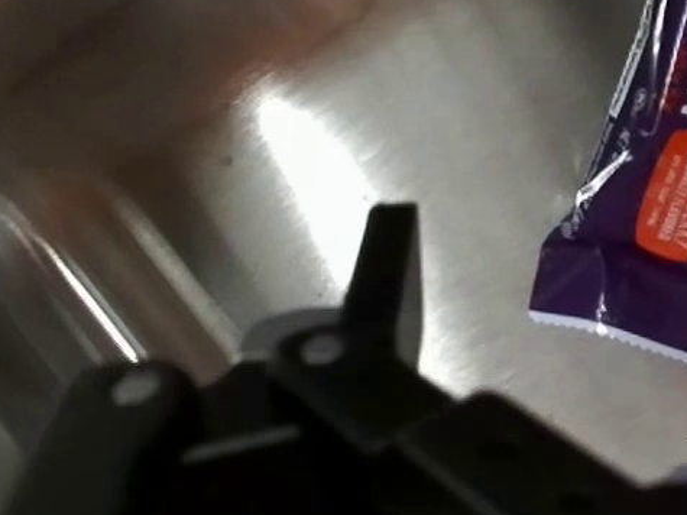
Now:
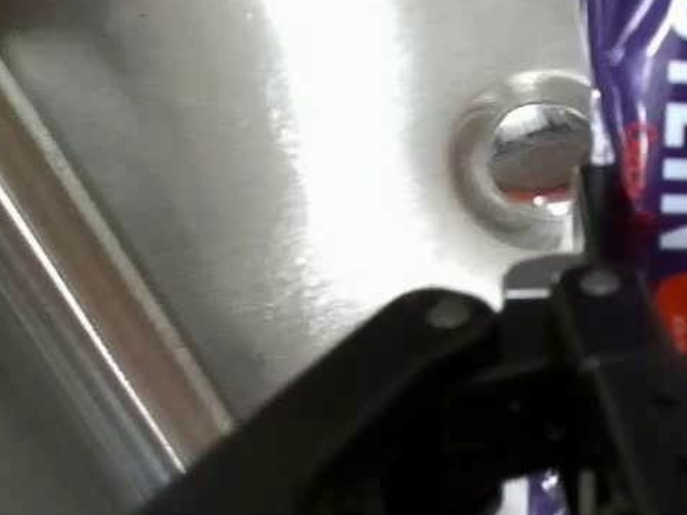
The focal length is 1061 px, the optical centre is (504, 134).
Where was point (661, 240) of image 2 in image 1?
moved
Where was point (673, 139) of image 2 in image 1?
moved
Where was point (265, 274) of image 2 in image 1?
hidden
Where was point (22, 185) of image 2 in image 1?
hidden
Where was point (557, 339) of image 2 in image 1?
on the gripper
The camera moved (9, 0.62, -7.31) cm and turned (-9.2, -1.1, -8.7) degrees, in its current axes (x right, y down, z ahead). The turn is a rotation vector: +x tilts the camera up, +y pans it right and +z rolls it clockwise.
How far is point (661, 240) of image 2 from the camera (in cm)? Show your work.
Match in image 1: it moved, so can't triangulate
Estimated depth ≈ 14.5 cm
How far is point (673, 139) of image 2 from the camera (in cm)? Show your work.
Match in image 1: it moved, so can't triangulate
Estimated depth ≈ 14.0 cm
